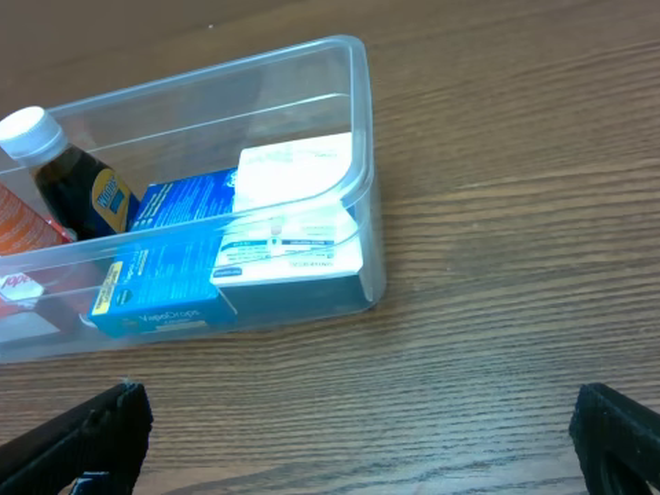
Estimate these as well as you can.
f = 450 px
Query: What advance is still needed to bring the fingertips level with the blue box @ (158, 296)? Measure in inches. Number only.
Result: 5.5
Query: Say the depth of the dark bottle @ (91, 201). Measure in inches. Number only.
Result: 10.7
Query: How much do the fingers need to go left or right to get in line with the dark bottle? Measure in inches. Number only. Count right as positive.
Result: -6.4
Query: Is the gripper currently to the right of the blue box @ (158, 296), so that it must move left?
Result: yes
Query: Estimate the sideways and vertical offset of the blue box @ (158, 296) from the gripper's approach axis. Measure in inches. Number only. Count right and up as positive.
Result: -4.3, -2.2
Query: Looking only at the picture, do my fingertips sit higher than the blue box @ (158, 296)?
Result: no
